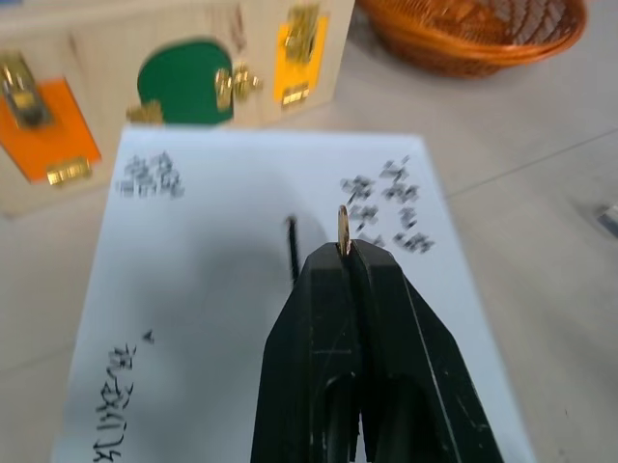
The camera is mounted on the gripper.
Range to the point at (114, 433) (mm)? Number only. 92
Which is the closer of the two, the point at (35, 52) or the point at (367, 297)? point at (367, 297)
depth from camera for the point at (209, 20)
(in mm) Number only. 241
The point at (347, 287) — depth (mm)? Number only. 72
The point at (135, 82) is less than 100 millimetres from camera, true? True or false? False.
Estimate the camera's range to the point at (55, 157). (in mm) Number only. 247
